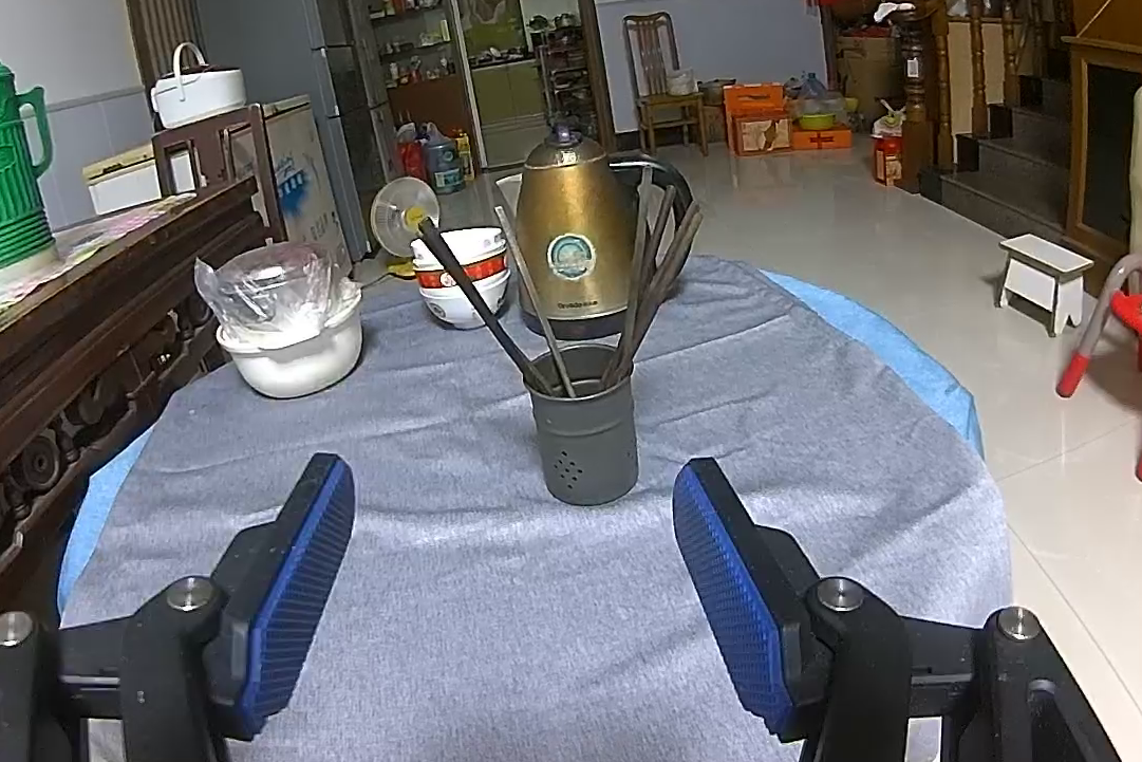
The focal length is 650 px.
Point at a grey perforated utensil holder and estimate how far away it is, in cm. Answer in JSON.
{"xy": [584, 434], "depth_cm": 43.6}
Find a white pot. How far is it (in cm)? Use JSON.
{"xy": [291, 352], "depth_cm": 66.3}
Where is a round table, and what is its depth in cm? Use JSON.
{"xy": [497, 606], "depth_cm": 38.3}
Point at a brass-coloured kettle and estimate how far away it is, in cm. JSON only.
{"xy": [574, 240], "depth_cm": 68.1}
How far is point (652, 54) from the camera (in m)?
4.383
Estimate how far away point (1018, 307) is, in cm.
156.4
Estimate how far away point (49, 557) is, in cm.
48.8
